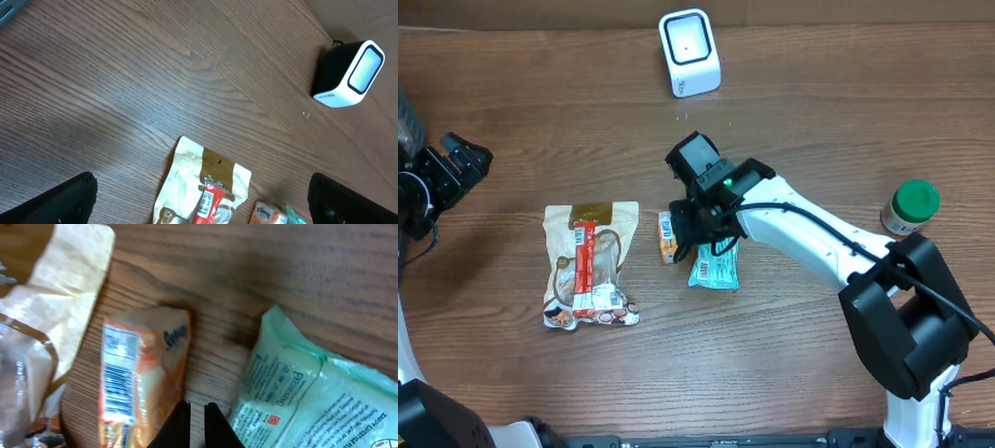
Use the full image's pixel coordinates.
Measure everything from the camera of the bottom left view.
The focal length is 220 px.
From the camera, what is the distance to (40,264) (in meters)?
0.135

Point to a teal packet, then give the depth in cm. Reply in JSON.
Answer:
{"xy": [320, 401], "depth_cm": 9.4}

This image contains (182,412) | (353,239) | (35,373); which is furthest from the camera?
(35,373)

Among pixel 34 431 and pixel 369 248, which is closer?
pixel 369 248

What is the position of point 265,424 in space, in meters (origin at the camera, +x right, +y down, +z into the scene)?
(0.033, 0.044, 0.107)

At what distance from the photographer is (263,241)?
0.111 metres

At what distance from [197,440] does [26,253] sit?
16.8 cm

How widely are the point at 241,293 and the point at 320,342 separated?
0.164ft

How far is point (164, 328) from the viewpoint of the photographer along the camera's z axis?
0.094 metres

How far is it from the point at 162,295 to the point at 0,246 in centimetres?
11.5

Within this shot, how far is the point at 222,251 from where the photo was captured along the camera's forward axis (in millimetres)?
118

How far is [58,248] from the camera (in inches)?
5.41

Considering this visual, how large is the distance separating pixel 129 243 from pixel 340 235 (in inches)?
4.51

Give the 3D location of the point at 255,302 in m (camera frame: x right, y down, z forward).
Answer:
(0.031, -0.019, 0.119)

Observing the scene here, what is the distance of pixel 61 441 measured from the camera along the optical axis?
17.1 cm

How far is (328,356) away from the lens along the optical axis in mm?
92

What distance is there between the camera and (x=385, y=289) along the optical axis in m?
0.102
